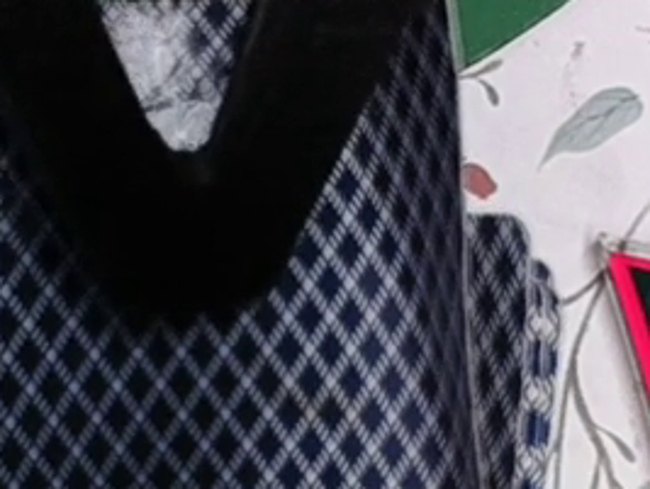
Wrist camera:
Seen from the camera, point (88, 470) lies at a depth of 7 cm.
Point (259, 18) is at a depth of 6 cm.
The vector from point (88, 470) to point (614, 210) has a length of 16 cm.
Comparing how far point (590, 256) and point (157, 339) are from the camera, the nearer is point (157, 339).
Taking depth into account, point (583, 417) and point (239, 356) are 14 cm apart.
